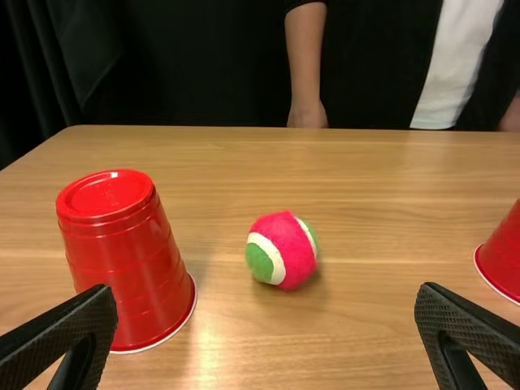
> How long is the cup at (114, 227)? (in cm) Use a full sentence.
In real life, the cup at (114, 227) is about 13.6 cm long.
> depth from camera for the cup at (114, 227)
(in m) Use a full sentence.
Looking through the camera, the cup at (114, 227) is about 0.194 m away.
